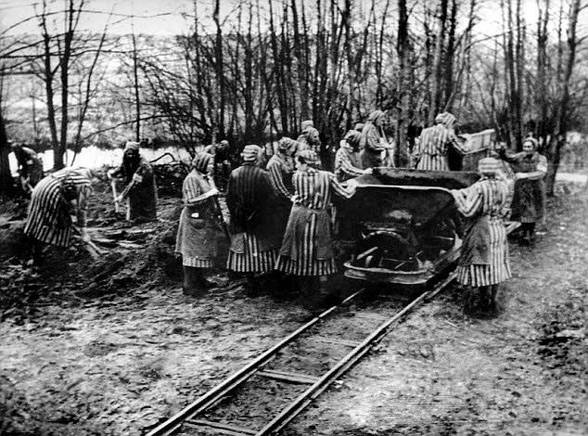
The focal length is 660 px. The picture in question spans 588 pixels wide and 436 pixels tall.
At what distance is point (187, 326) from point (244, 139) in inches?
91.5

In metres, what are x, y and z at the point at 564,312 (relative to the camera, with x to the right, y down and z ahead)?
(2.85, 0.99, 6.98)

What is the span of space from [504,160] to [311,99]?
428cm

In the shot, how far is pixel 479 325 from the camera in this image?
6.78 metres

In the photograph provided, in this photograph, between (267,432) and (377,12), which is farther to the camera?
(377,12)

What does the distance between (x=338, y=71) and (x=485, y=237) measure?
10.9 ft

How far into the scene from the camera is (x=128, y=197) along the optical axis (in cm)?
759

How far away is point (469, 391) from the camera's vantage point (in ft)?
16.9

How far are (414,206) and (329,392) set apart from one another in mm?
2980

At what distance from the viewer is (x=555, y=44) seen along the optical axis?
351 inches

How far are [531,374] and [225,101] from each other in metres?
3.98

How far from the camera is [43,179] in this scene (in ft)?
18.7

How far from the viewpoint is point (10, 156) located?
5.34 meters

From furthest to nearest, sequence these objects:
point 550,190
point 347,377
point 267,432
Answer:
point 550,190, point 347,377, point 267,432

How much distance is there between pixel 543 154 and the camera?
1254 centimetres

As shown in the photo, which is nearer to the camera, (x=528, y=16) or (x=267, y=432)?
(x=267, y=432)

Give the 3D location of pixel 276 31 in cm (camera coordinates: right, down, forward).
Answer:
(-20, -216, 765)

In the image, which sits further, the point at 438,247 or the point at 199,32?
the point at 438,247

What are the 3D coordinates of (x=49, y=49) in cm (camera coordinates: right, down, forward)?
(-193, -133, 524)

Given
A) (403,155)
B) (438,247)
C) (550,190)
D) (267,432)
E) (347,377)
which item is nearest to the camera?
(267,432)

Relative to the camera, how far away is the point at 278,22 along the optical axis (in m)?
7.63

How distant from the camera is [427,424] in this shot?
467cm

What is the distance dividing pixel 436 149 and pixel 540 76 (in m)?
1.89
